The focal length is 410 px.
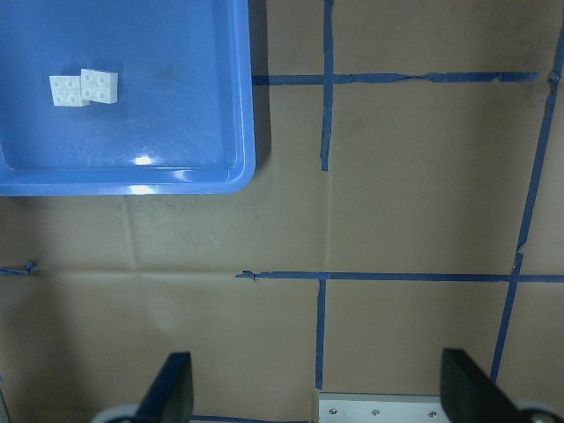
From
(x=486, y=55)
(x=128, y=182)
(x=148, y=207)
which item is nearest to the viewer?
(x=486, y=55)

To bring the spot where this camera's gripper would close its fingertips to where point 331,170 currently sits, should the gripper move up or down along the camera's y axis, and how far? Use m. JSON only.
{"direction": "up", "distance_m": 0.106}

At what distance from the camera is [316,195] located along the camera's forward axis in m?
0.489

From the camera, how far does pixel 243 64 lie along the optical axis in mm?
411

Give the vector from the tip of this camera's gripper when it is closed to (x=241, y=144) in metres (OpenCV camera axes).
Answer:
(-0.058, -0.132, 0.289)

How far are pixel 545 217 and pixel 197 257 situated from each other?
16.79 inches

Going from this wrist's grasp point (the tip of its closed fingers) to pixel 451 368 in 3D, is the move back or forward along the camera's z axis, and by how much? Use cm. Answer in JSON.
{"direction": "back", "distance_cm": 2.5}

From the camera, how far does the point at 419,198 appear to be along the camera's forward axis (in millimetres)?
484

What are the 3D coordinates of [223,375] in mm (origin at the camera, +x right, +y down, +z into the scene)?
(-87, 238, 593)

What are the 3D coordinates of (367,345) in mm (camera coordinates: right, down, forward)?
(115, 182, 560)

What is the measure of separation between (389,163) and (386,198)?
4.3 centimetres

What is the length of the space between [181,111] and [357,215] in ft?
0.780

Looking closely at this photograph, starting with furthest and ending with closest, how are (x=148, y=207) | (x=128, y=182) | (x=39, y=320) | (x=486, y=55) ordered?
(x=39, y=320), (x=148, y=207), (x=128, y=182), (x=486, y=55)

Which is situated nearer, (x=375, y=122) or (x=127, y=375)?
(x=375, y=122)

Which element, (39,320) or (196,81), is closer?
(196,81)

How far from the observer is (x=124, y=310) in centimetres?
56.5

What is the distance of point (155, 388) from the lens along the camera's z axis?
120mm

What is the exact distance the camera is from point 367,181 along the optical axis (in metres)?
0.480

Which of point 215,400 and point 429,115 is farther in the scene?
point 215,400

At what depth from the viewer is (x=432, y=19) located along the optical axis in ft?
1.368

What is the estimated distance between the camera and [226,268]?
1.745ft

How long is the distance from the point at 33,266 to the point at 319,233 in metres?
0.386

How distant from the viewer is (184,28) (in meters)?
0.434

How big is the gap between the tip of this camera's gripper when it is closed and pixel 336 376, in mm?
461

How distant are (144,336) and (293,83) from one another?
15.70 inches

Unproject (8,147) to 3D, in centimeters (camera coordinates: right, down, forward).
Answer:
(-33.2, -7.7, 49.2)

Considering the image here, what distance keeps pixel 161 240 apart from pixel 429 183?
1.102 feet
